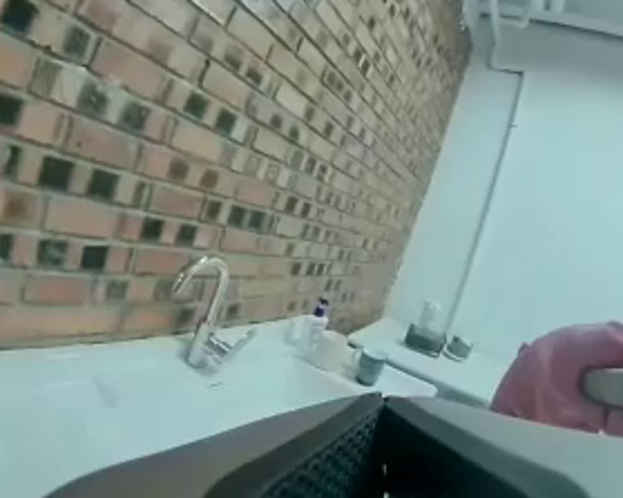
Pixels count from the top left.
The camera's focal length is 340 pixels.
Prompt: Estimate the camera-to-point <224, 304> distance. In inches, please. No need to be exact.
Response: Roughly 34 inches.

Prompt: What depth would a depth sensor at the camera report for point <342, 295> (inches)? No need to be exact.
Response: Maybe 56 inches.

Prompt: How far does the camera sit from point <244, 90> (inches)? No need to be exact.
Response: Maybe 26 inches.

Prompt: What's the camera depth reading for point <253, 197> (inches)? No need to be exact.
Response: 32 inches or so.

